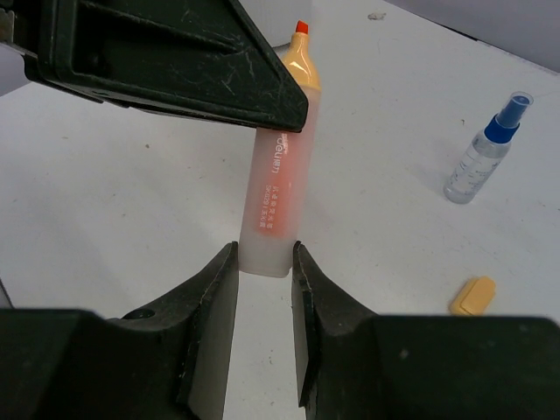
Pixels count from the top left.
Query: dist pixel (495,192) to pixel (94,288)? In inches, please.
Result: It comes to 17.3 in.
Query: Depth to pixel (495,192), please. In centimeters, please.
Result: Maybe 38.0 cm.
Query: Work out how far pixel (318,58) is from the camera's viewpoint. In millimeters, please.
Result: 523 mm or so.
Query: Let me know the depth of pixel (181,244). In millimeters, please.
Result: Roughly 362 mm from the viewpoint.
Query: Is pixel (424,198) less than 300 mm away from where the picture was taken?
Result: no
